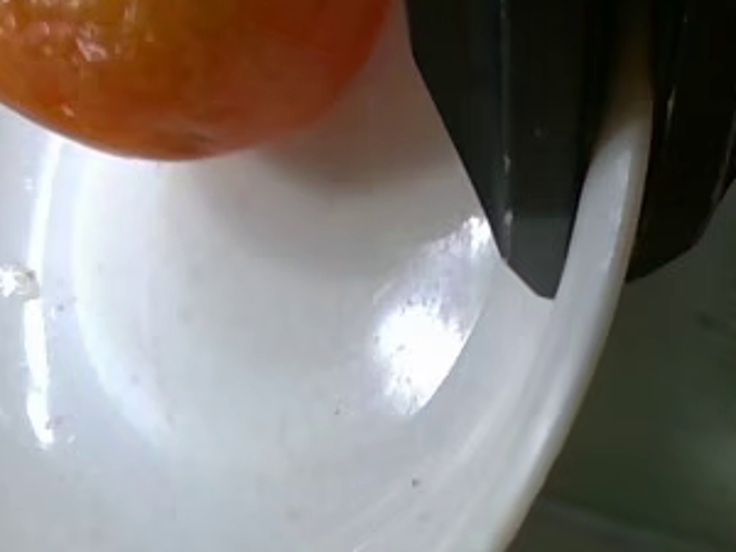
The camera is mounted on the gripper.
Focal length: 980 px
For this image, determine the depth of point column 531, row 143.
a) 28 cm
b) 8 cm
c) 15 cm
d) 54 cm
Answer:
b) 8 cm
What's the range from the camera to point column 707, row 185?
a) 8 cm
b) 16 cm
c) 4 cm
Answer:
a) 8 cm
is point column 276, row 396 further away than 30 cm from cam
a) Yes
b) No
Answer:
b) No
